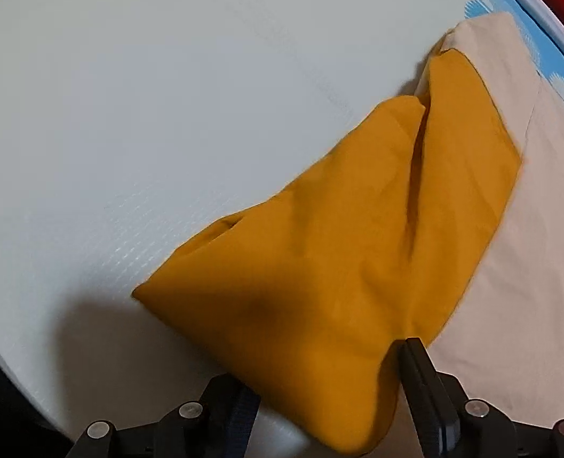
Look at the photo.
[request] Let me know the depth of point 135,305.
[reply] 119 millimeters
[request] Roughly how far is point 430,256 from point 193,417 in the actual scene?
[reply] 111 millimeters
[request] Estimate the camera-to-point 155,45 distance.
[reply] 152 millimeters
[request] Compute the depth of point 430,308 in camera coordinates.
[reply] 125 millimeters
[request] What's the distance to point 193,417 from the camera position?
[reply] 73 millimeters
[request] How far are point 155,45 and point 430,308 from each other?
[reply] 193 millimeters
